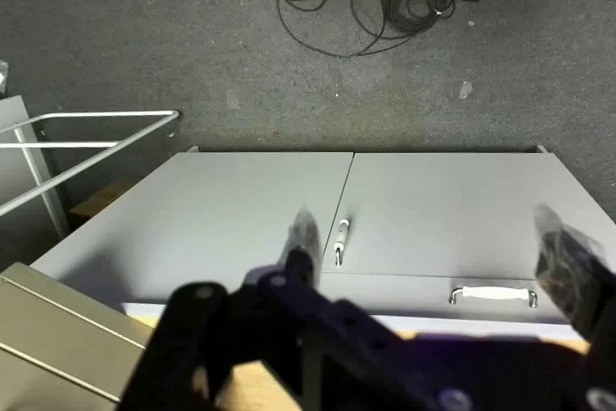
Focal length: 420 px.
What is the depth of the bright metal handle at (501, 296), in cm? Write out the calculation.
Actual span ≈ 13.2 cm
Edges: (451, 294), (537, 298)
Apparent span = √((537 - 451)² + (298 - 294)²) = 86 px
Distance from the camera = focal length · actual span / apparent span = 420 · 13.2 / 86 = 64.5 cm
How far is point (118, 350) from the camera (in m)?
0.655
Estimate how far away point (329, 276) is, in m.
0.794
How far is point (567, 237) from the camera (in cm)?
14.8
